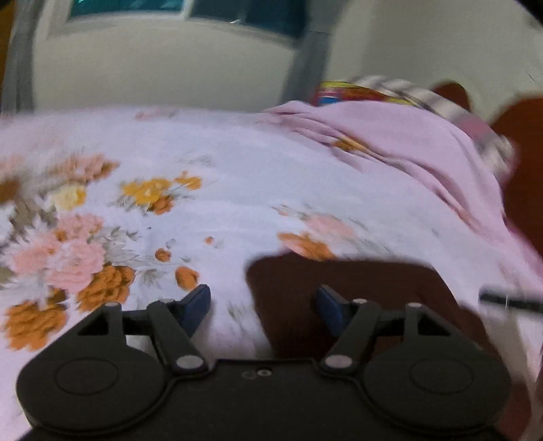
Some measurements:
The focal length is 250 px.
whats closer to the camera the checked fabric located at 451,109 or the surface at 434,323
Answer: The surface at 434,323
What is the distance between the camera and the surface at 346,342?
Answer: 2.7 inches
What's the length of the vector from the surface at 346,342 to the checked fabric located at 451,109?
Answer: 32.2 inches
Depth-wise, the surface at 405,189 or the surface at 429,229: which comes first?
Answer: The surface at 429,229
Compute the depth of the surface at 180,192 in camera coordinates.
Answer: 11.5 inches
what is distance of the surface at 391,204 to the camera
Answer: 16.2 inches
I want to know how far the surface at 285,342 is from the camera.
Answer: 6.2 inches
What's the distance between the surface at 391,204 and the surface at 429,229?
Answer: 3.3 inches
